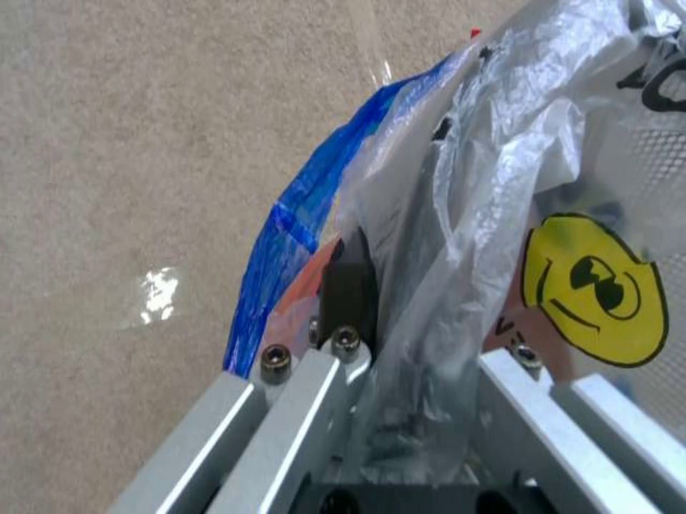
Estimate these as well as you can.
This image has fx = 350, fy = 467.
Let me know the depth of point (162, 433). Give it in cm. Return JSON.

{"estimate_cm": 34.2}

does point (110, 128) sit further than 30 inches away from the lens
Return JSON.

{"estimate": false}

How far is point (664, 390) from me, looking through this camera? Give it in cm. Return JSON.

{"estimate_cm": 17.3}

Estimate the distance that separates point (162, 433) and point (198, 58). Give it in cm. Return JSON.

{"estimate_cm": 33.6}

